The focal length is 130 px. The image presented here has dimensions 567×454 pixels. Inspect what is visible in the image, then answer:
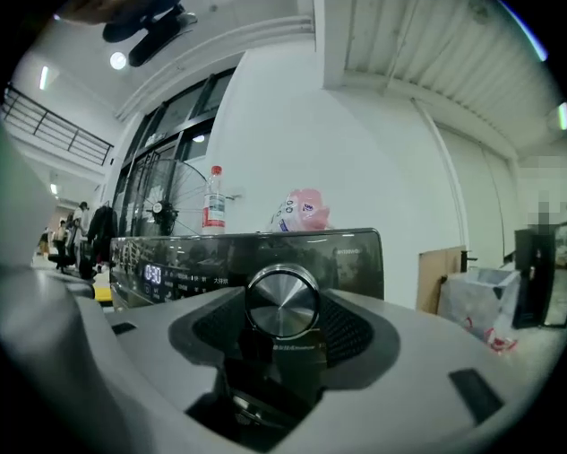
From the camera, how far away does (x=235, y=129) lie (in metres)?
1.09

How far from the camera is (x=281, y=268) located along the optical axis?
101 millimetres

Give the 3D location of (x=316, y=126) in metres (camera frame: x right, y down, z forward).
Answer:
(0.278, -0.846, 0.960)

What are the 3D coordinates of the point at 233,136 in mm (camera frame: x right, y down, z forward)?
(-471, -843, 1084)

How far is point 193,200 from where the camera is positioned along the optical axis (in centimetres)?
119.6

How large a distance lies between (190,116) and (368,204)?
299.8 centimetres

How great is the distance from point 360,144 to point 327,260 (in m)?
1.18

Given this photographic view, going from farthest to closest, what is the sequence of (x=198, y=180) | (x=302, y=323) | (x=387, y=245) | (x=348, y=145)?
(x=198, y=180) → (x=348, y=145) → (x=387, y=245) → (x=302, y=323)

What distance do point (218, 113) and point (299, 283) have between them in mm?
1874

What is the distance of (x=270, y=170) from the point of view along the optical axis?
97.8 centimetres

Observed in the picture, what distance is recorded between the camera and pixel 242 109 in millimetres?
1122

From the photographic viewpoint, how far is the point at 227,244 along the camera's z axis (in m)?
0.13

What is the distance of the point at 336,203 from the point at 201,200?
1.20 meters

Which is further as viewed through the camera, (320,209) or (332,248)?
(320,209)

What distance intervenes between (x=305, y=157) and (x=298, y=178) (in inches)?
7.43

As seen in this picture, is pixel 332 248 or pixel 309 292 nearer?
pixel 309 292

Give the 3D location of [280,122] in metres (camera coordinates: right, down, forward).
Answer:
(-0.024, -0.925, 1.019)

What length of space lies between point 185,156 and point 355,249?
253.0 cm

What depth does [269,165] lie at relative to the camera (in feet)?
3.23

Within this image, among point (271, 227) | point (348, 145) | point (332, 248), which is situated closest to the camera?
point (332, 248)

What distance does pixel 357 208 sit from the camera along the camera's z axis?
2.763 ft

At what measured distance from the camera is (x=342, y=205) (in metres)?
0.86
